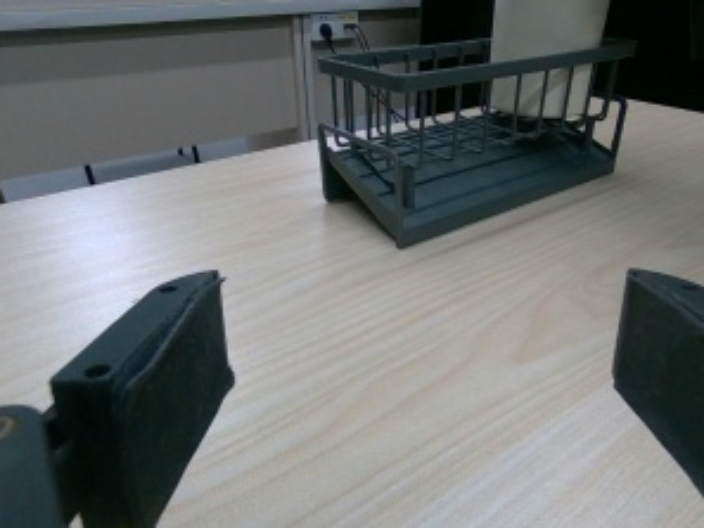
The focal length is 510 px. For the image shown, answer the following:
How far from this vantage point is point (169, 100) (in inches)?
60.29

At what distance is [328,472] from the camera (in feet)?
0.591

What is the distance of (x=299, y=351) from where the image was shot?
23.8 cm

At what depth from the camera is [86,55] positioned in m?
1.370

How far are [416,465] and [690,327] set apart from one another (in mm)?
125

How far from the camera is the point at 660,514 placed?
0.522 feet

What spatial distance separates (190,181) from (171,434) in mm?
392

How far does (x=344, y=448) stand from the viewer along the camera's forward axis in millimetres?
189

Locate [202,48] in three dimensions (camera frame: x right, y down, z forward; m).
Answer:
(-0.432, -0.628, 1.506)

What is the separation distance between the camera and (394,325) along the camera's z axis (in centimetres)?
25.3

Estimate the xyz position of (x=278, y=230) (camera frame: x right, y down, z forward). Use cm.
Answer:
(-4.9, -2.2, 35.0)

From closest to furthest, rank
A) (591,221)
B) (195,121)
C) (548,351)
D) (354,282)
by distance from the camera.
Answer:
(548,351) < (354,282) < (591,221) < (195,121)

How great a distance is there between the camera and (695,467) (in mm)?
76

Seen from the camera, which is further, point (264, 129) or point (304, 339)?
point (264, 129)

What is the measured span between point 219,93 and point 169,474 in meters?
1.662

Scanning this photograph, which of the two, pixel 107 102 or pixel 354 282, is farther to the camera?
pixel 107 102

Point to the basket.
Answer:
(472, 129)

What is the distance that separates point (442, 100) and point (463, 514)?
1.652 meters
